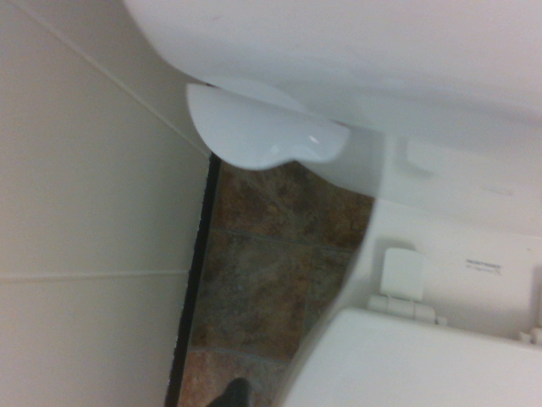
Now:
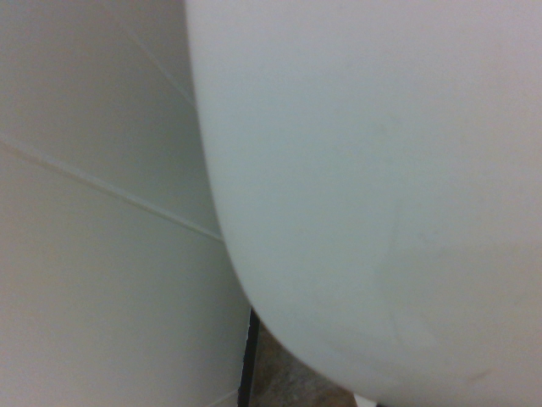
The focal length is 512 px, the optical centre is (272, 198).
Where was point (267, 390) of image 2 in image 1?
[215, 279]
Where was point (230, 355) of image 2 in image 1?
[183, 239]
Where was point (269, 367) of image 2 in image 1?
[219, 260]
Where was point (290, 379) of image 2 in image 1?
[236, 271]
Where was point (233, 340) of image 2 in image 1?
[186, 226]
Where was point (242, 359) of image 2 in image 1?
[194, 247]
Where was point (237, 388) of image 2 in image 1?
[188, 271]
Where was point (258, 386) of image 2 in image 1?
[208, 275]
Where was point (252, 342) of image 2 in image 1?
[205, 236]
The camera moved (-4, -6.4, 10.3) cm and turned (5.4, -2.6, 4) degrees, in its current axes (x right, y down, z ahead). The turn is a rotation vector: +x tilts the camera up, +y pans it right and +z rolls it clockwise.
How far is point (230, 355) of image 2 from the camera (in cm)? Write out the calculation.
In image 1: (183, 239)
Lens distortion: small
Without the rotation = (183, 239) rotated by (-5.4, 2.6, -4) degrees = (211, 293)
Disparity in y = 293 - 355 = -62 px
Pixels from centre = 293 - 198 = 95 px
Depth = (focal length * move down - pixels from centre * move ahead) / disparity = (512 * (-6.4) - 95 * 10.3) / (-62) = (-3276.8 - 978.5) / (-62) = -4255.3 / (-62) = 68.6 cm
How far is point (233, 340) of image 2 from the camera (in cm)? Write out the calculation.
In image 1: (186, 226)
Lens distortion: small
Without the rotation = (186, 226) rotated by (-5.4, 2.6, -4) degrees = (213, 280)
Disparity in y = 280 - 340 = -60 px
Pixels from centre = 280 - 198 = 82 px
Depth = (focal length * move down - pixels from centre * move ahead) / disparity = (512 * (-6.4) - 82 * 10.3) / (-60) = (-3276.8 - 844.6) / (-60) = -4121.4 / (-60) = 68.7 cm
